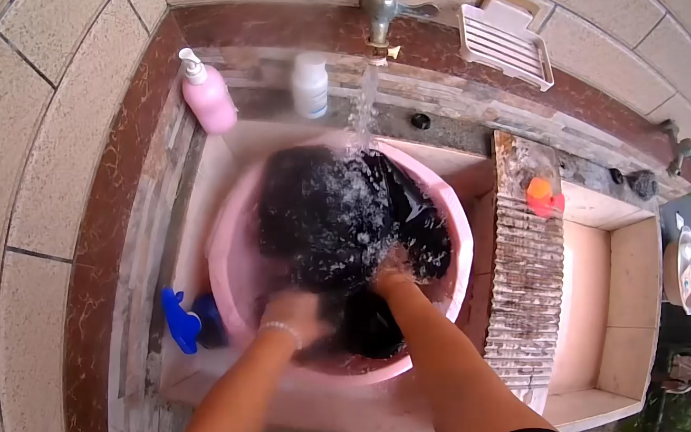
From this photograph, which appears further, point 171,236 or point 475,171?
point 475,171

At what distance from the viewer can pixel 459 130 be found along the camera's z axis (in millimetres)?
569

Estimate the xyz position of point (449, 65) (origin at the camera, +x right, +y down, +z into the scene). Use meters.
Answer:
(0.161, -0.225, 0.435)

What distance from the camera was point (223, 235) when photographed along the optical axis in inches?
19.15

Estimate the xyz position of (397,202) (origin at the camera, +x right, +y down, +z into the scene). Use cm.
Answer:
(8.5, -2.2, 53.1)

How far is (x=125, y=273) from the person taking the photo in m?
0.37

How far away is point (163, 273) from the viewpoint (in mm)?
460

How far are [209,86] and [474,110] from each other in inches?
17.56

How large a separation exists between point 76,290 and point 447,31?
1.801 feet

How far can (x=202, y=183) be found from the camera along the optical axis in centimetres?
52.9

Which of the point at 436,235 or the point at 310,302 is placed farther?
the point at 436,235

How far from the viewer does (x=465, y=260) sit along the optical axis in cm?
50.8

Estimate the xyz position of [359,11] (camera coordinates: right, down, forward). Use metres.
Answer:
(0.025, -0.262, 0.360)

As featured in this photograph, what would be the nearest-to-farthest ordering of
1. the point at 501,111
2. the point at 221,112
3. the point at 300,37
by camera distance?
1. the point at 300,37
2. the point at 221,112
3. the point at 501,111

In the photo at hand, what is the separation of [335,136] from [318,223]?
16.4 cm

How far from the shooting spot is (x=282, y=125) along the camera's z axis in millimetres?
581

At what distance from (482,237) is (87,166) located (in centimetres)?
77.2

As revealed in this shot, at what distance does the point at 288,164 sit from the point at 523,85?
0.40 m

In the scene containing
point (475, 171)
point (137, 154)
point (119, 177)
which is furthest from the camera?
point (475, 171)

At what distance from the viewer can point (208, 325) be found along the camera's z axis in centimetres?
57.0

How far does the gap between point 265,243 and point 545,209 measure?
0.48 metres

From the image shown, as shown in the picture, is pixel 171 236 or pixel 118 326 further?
pixel 171 236

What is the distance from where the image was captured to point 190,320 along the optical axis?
1.353 feet
